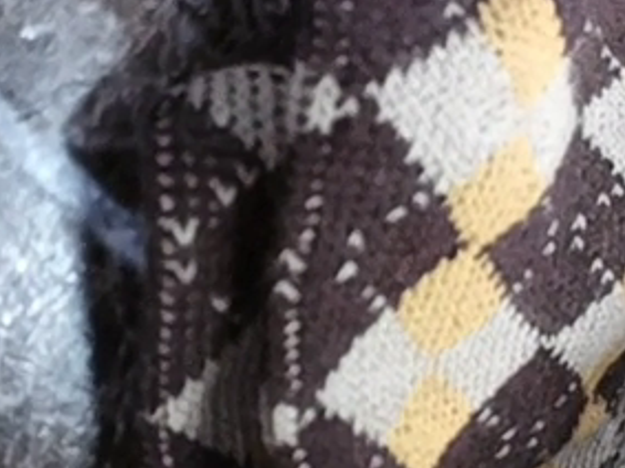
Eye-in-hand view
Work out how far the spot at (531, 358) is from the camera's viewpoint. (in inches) It's 3.5 inches away.
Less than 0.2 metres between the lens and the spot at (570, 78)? yes
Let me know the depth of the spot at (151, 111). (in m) Maybe 0.069 metres.
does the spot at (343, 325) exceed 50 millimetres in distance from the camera yes
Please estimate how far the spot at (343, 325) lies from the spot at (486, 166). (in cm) Close to 2.1 centimetres.
